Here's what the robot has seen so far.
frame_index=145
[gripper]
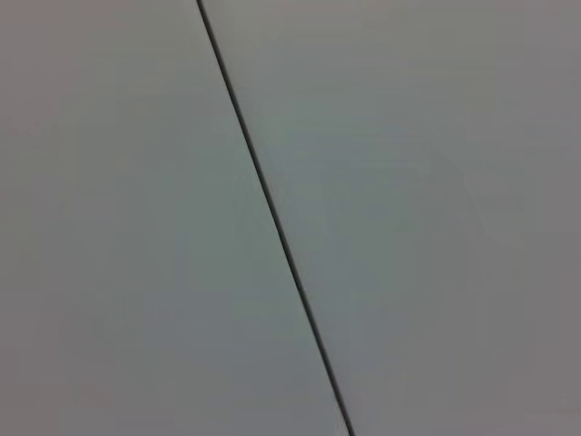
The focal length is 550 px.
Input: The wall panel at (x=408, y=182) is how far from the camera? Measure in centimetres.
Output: 32.6
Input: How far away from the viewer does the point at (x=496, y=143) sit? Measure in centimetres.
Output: 32.2
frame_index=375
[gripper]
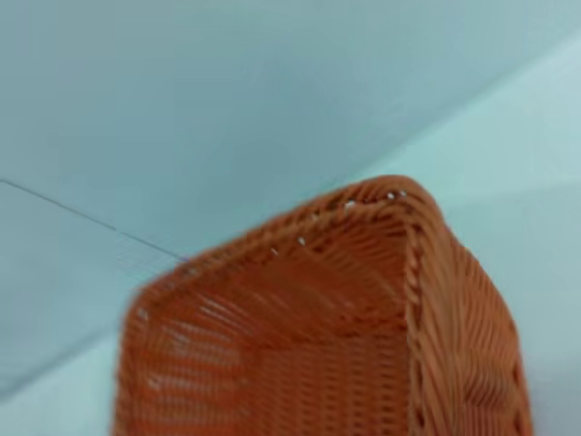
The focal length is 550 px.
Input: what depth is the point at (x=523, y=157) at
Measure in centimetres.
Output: 38.5
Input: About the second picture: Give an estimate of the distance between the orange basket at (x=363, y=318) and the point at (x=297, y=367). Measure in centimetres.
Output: 6.8
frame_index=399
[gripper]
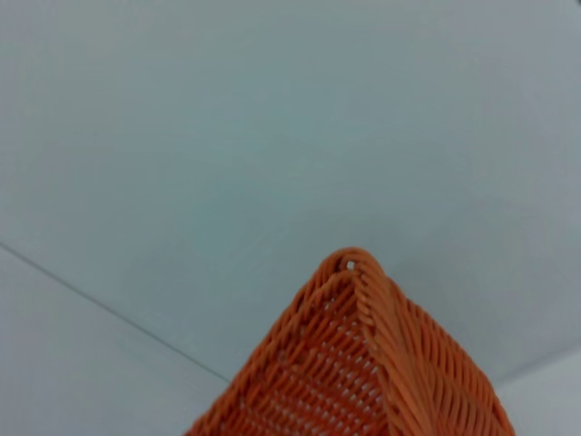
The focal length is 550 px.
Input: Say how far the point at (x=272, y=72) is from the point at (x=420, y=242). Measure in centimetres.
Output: 16.0
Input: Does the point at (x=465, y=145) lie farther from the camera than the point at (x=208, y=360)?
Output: No.
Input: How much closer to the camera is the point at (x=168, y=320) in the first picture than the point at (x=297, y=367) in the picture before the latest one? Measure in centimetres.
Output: 10.7
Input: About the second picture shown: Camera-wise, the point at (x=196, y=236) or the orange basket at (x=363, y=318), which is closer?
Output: orange basket at (x=363, y=318)
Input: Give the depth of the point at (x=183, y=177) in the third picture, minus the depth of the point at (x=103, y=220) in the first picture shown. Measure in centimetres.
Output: 7.8
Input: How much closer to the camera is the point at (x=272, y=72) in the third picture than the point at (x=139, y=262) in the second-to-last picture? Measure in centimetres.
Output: 21.8
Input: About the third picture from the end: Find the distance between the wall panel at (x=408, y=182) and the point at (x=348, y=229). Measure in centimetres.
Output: 4.5
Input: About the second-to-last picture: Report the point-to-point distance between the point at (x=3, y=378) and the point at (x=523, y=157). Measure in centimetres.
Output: 68.0
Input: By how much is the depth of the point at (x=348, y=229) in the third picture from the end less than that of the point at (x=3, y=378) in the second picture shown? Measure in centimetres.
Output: 39.0
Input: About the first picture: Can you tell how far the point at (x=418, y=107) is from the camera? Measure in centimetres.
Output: 32.7
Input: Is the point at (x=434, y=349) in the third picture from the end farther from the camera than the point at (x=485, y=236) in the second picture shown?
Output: No.
